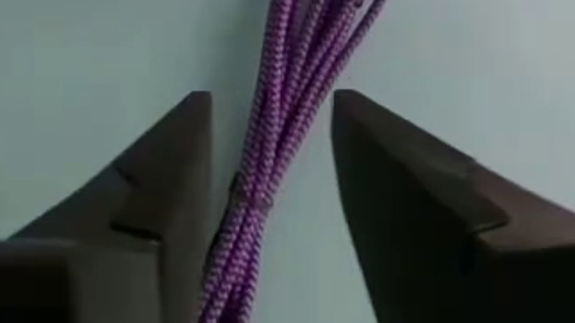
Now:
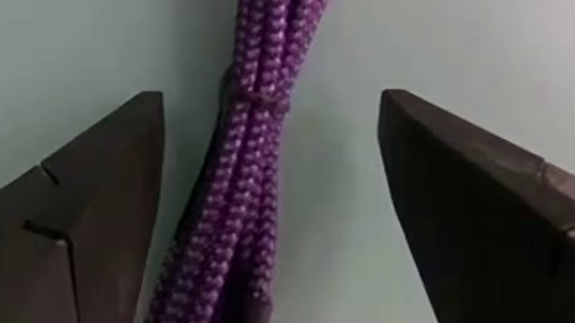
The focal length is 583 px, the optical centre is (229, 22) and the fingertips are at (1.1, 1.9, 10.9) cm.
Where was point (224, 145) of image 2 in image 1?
[228, 226]
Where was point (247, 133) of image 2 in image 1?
[243, 222]
